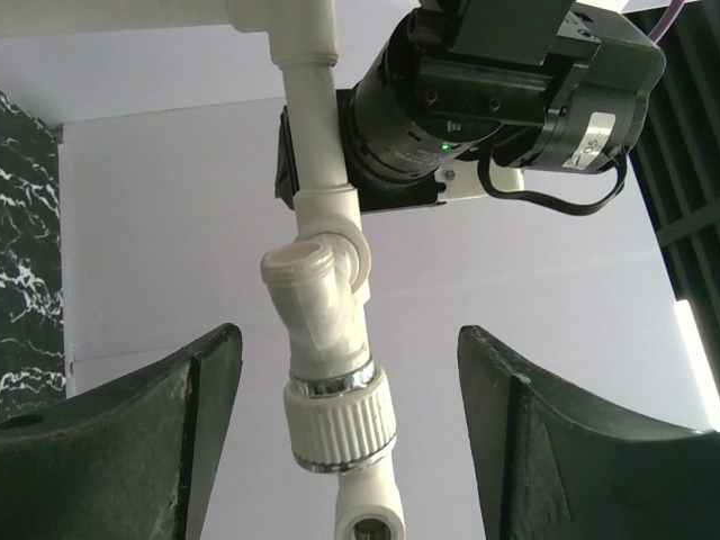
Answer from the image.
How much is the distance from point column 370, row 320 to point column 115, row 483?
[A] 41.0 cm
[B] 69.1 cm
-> [B] 69.1 cm
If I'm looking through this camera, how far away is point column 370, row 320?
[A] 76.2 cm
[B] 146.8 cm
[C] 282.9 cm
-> [A] 76.2 cm
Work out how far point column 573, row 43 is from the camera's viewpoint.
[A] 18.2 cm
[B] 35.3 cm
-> [A] 18.2 cm
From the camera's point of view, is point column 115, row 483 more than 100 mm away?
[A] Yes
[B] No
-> [B] No
